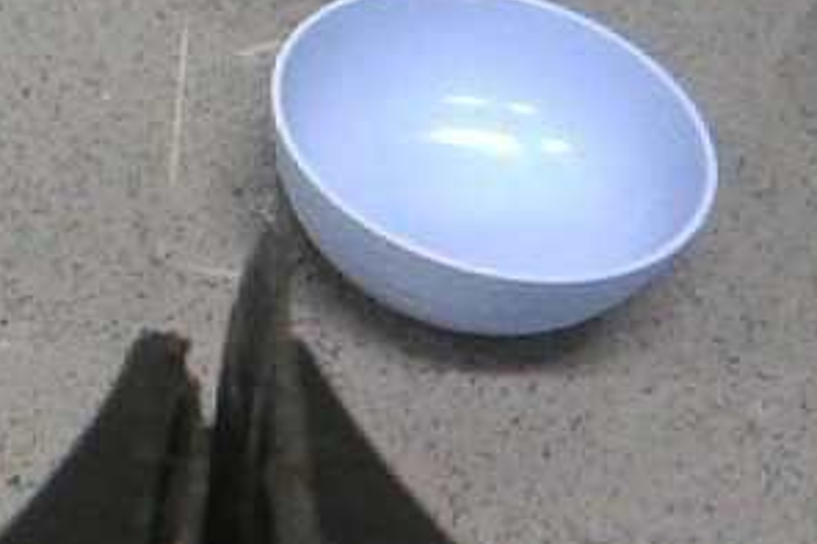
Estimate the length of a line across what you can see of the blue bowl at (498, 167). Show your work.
Physical size ≈ 13.1 cm
Edges: (280, 158), (713, 158)
Size in pixels = 713 - 280 = 433 px
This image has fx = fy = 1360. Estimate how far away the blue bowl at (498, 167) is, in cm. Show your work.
Depth = focal length · physical size / size in pixels = 1360 · 13.1 / 433 = 41.1 cm
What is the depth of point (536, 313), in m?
0.37
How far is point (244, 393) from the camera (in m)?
0.10
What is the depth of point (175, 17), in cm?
51.3
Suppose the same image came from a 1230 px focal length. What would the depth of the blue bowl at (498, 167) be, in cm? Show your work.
Depth = focal length · physical size / size in pixels = 1230 · 13.1 / 433 = 37.2 cm
